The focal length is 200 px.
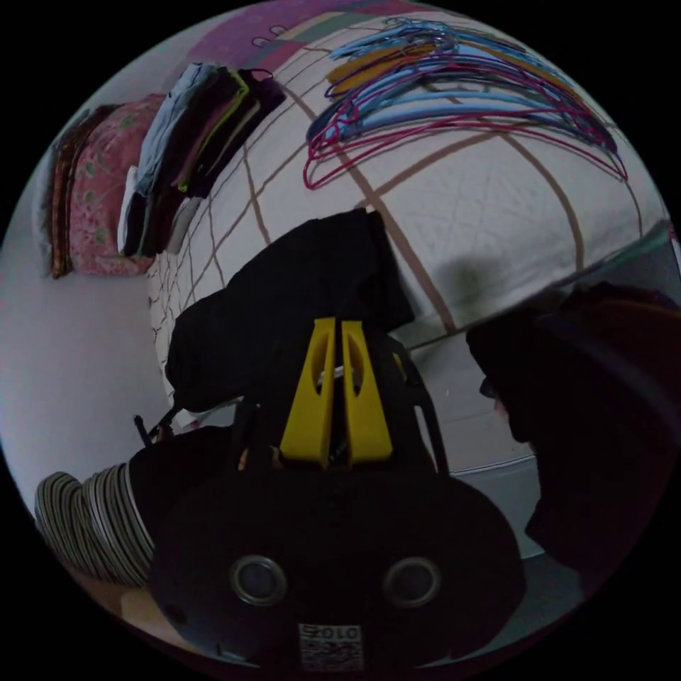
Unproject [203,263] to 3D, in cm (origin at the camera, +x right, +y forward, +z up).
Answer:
(-53.6, 61.8, 33.1)

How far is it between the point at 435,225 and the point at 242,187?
57.4cm

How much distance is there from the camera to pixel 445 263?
22.8 centimetres

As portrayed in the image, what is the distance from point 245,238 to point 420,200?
1.441ft

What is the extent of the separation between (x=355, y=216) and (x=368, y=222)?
0.94 inches

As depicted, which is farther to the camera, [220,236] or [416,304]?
[220,236]

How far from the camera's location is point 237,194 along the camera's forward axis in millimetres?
455

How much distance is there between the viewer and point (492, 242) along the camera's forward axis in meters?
0.19

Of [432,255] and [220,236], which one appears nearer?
[432,255]

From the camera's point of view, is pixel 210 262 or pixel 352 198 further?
pixel 210 262

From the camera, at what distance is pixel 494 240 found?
18.5 centimetres

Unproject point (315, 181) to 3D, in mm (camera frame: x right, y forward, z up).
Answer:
(-51, 299, 321)

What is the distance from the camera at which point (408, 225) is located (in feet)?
0.78

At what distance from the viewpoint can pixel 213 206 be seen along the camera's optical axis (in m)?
0.55

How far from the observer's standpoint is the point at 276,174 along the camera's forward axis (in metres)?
0.35

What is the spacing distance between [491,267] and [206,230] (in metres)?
0.89

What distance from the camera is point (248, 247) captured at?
0.44 meters
